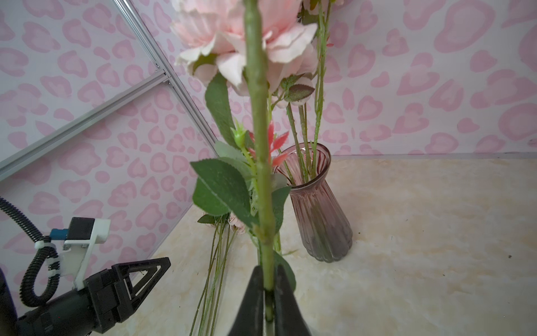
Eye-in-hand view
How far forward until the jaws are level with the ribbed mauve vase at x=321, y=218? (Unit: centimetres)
17.8 centimetres

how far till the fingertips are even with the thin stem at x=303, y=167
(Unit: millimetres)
216 millimetres

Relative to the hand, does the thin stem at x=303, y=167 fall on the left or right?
right

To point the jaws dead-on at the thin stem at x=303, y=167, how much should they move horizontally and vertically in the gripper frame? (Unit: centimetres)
6.3 centimetres right and 5.0 centimetres down

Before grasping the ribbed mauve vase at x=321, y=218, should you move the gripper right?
yes

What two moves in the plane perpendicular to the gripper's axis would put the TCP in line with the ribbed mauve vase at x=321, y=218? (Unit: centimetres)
9.3 centimetres right and 11.9 centimetres down

